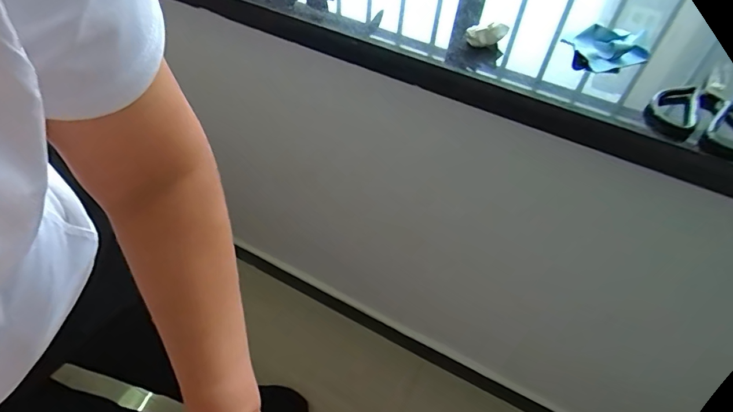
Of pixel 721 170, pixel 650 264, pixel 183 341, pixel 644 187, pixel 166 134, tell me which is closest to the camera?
pixel 166 134

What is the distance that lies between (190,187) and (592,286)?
744 millimetres

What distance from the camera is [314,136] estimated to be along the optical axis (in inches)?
35.35

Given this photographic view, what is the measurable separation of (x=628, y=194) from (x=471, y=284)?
471 mm

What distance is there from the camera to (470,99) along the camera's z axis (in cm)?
52.4

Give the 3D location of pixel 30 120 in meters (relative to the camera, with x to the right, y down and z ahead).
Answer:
(-0.135, -0.034, 0.170)

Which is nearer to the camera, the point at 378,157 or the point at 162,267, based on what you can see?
the point at 162,267

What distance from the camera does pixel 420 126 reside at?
2.171 feet

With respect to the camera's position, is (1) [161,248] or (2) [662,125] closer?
(1) [161,248]

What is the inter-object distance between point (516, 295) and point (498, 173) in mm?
376

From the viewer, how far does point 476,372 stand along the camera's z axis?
1.114 m

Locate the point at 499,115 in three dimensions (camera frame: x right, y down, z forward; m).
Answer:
(0.163, -0.111, 0.519)

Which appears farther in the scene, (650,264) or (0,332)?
(650,264)

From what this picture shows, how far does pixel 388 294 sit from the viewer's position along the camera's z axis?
3.681 feet

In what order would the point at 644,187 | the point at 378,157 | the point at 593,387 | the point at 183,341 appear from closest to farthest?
1. the point at 183,341
2. the point at 644,187
3. the point at 378,157
4. the point at 593,387

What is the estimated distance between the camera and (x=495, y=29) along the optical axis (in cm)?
53.7

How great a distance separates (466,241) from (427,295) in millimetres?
245

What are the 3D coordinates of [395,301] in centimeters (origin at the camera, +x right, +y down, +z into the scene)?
(7.6, 25.2, 112.1)

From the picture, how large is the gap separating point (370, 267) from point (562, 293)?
46.0cm

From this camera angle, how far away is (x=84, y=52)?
18.6cm

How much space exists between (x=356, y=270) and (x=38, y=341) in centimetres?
82.9

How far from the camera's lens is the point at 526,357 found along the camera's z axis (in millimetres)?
1007

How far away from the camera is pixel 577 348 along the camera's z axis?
2.990 feet
